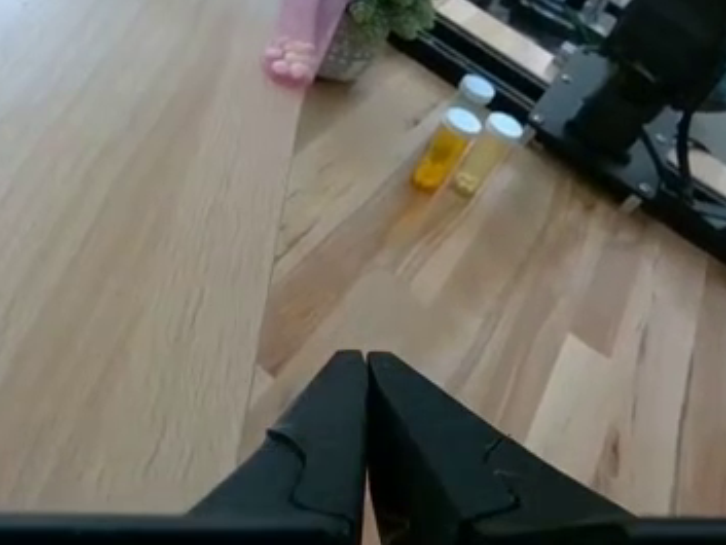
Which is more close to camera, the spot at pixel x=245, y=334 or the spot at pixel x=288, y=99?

the spot at pixel x=245, y=334

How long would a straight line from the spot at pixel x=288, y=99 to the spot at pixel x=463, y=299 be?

22.8 cm

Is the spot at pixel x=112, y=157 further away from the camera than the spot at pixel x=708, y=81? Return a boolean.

false

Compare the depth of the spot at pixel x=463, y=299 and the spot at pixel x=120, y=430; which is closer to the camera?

the spot at pixel x=120, y=430

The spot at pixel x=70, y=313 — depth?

16.4 cm

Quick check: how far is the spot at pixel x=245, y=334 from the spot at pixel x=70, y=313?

4.6 cm

